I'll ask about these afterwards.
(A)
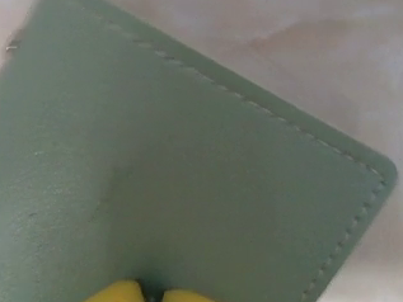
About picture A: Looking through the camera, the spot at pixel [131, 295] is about 8.7 cm away.
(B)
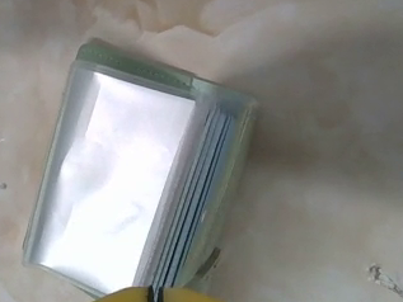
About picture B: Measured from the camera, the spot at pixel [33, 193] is 23.8 cm away.
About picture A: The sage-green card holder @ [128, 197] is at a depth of 9.4 cm.
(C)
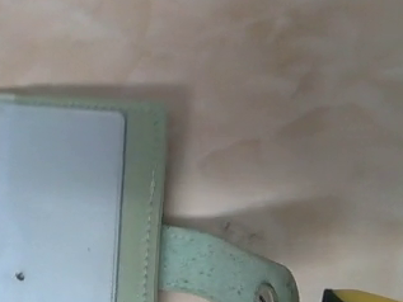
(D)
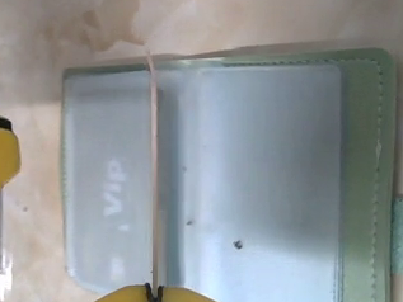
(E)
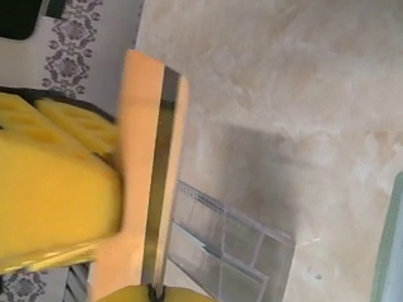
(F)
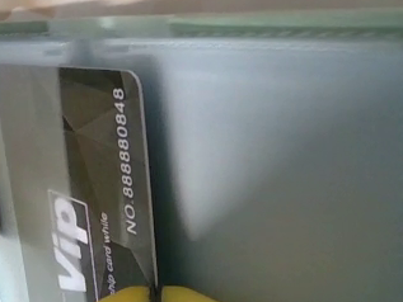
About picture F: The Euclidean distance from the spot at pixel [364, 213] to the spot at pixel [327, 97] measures 1.7 cm.
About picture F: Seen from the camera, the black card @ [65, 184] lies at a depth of 10.9 cm.
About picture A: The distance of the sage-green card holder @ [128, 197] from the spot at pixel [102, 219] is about 0.7 cm.
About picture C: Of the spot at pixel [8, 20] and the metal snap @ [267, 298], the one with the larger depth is the spot at pixel [8, 20].
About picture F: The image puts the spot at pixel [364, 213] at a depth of 7.1 cm.
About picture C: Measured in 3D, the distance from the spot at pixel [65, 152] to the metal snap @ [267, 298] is 8.3 cm.
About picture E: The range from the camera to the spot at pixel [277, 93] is 41.1 cm.
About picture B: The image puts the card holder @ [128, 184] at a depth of 20.4 cm.
